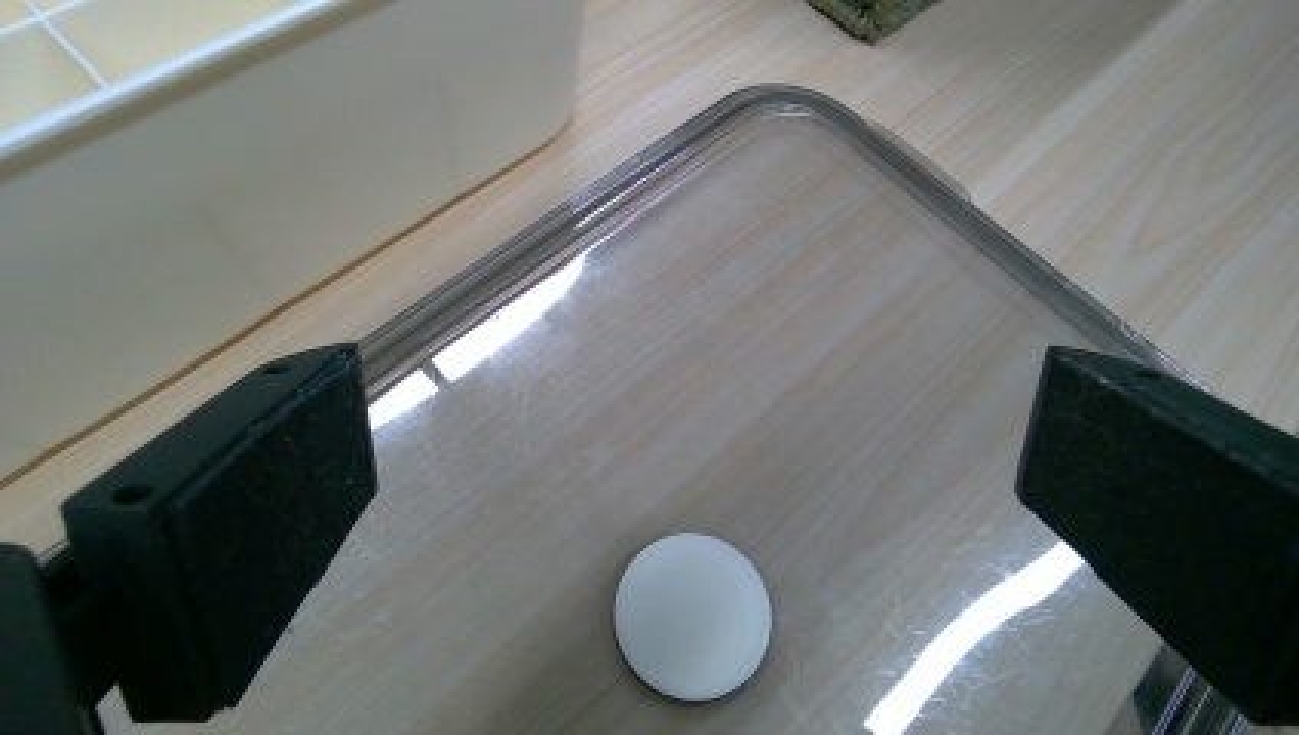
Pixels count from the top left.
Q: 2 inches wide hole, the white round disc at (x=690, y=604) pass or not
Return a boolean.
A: True
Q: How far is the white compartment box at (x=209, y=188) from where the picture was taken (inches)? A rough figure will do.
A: Approximately 5 inches.
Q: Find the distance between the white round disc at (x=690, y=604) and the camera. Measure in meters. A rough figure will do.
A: Approximately 0.15 meters.
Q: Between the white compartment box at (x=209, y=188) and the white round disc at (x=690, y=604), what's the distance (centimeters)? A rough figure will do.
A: Approximately 13 centimeters.
